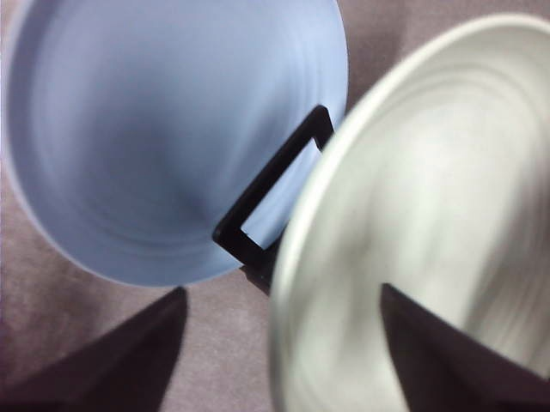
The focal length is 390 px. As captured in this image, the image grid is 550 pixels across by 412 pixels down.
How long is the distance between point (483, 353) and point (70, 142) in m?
0.182

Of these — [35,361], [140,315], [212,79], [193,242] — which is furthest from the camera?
[35,361]

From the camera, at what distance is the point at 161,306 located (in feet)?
0.354

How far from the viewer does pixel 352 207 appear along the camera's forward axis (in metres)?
0.135

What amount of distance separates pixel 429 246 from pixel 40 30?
0.183m

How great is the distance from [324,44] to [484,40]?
0.141 meters

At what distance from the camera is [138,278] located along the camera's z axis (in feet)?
0.701

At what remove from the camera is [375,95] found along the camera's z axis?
102 mm

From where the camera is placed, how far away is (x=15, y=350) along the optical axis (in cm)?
30.6

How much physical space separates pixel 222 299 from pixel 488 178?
0.626 ft

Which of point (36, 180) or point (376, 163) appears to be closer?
point (376, 163)

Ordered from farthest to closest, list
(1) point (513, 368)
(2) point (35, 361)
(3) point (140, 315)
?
(2) point (35, 361) > (3) point (140, 315) > (1) point (513, 368)

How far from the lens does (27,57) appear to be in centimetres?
15.1

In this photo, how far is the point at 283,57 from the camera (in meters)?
0.243

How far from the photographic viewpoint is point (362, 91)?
0.325m

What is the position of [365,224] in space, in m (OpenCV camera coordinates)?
(0.031, 0.007, 0.145)

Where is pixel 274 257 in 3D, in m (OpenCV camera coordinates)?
(-0.005, 0.035, 0.257)

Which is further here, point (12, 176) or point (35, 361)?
point (35, 361)

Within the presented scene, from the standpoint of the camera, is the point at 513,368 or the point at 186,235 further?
the point at 186,235

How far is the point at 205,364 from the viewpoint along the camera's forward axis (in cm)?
26.6

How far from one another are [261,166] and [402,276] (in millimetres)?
124

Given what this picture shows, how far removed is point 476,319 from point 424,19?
0.869 ft

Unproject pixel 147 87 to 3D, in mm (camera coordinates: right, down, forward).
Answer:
(-70, -60, 201)
